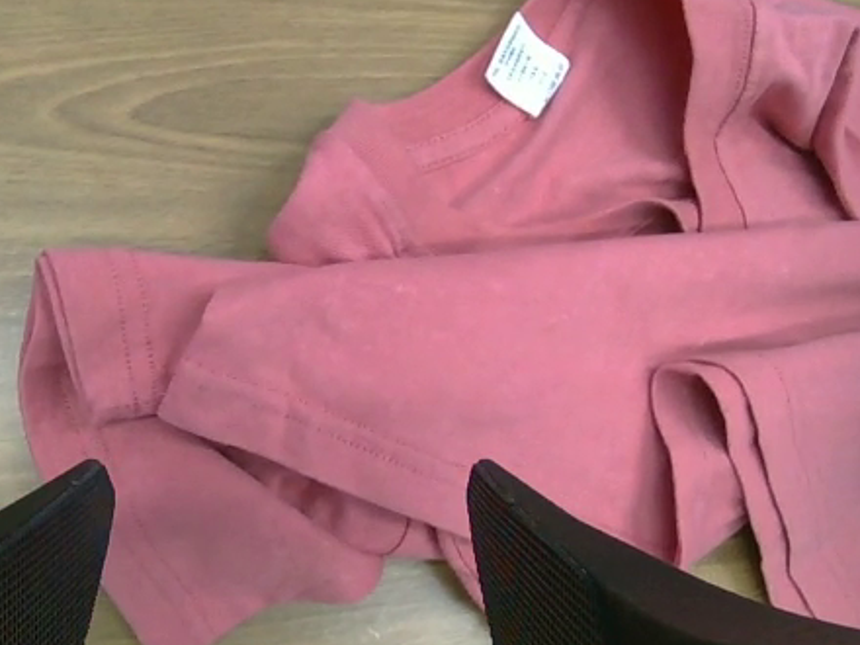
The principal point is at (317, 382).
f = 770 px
Describe the white label's position with the gripper's fingertips as the reference point: three values x, y, z in centimeters, camera axes x right, y down, z forward. Answer: 8.3, -13.2, 12.6
